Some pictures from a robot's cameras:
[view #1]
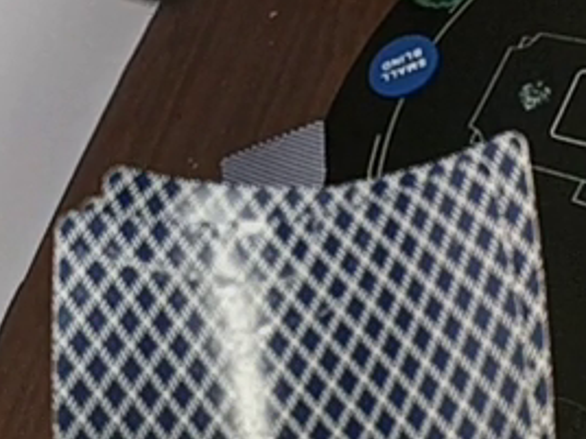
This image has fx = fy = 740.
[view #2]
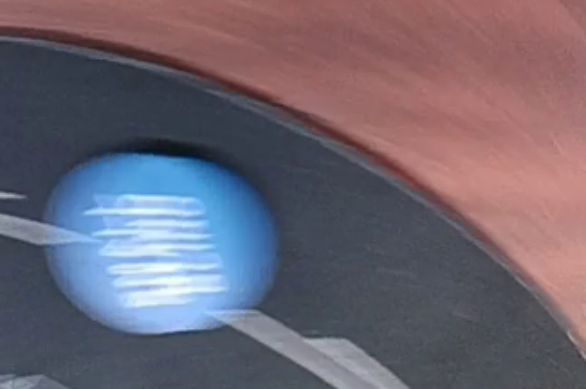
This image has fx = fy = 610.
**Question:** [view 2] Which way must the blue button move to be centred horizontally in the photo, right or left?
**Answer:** right

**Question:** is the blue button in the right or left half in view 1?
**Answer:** right

